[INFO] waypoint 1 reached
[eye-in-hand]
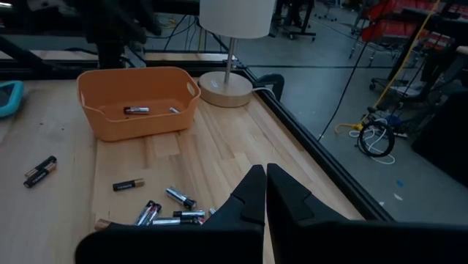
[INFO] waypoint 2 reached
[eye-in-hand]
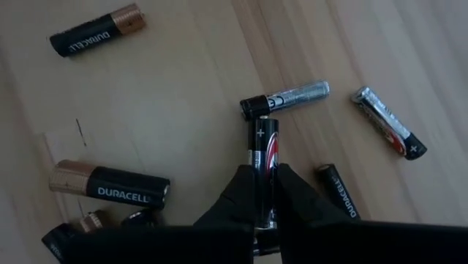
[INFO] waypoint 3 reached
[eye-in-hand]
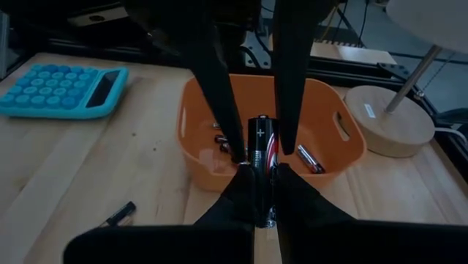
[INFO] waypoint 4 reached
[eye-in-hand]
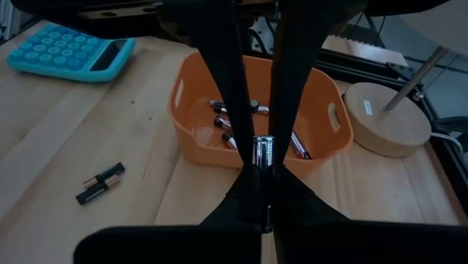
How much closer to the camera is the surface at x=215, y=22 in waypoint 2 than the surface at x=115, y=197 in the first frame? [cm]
21.5
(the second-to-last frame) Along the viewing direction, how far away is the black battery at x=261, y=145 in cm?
10.5
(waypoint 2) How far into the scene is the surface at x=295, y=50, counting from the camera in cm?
12.3
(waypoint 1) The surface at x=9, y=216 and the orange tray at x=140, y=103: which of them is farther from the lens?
orange tray at x=140, y=103
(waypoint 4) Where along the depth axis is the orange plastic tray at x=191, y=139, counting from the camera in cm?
24.5
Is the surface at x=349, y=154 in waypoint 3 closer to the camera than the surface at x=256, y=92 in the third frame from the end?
No
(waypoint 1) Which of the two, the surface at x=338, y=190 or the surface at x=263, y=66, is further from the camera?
surface at x=263, y=66
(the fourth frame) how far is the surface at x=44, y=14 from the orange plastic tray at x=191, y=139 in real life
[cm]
16.3
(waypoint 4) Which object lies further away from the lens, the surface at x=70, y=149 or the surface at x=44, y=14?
surface at x=70, y=149
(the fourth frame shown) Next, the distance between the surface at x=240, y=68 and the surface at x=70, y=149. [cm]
27.5
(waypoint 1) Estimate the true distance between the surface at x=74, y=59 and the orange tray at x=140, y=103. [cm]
27.1
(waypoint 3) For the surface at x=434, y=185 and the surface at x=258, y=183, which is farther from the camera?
surface at x=434, y=185
